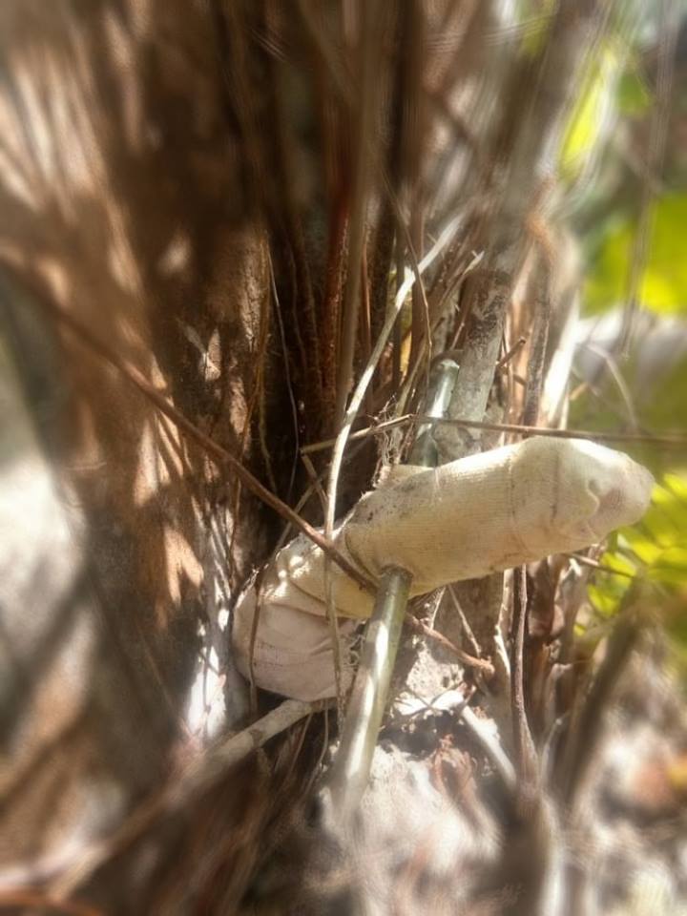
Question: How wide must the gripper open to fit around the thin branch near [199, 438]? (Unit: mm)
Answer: 5 mm

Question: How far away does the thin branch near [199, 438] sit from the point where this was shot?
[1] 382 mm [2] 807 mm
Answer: 1

